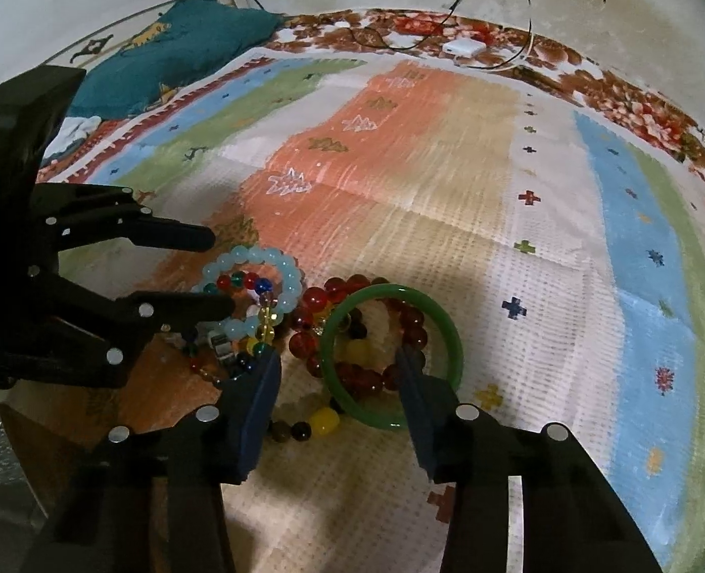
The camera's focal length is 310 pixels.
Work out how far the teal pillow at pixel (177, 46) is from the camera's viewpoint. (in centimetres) 46.6 centimetres
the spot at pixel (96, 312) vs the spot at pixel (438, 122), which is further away the spot at pixel (438, 122)
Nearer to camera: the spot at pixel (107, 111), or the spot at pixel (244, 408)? the spot at pixel (244, 408)
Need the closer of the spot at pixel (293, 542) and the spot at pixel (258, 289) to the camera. the spot at pixel (293, 542)
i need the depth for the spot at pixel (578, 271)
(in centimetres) 17.8 centimetres
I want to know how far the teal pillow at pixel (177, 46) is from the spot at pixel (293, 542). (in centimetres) 84.5 centimetres
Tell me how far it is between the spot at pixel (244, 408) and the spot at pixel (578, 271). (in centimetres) 22.0 centimetres
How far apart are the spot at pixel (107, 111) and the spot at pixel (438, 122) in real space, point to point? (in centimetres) 64.7 centimetres
